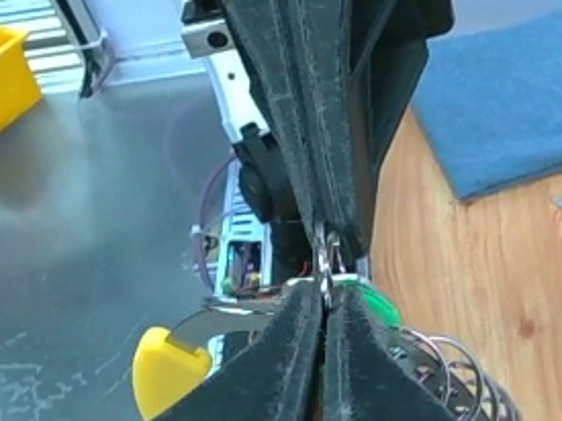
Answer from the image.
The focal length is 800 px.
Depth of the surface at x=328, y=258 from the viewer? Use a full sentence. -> Measured from the camera, the surface at x=328, y=258 is 16.0 centimeters away.
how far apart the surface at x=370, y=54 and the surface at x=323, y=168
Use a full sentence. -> As the crow flies, the surface at x=370, y=54 to the surface at x=323, y=168 is 3.4 centimeters.
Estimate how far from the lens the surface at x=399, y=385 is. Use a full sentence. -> The z-distance from the camera to the surface at x=399, y=385 is 9.4 centimeters.
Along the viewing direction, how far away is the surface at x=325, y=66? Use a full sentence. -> The surface at x=325, y=66 lies at roughly 16.6 centimeters from the camera.
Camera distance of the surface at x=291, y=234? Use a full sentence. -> The range from the camera to the surface at x=291, y=234 is 65.6 centimeters.
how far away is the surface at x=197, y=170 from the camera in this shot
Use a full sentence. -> Relative to the camera, the surface at x=197, y=170 sits at a depth of 77.6 centimeters.
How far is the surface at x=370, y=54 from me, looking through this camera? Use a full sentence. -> From the look of it, the surface at x=370, y=54 is 18.3 centimeters from the camera.
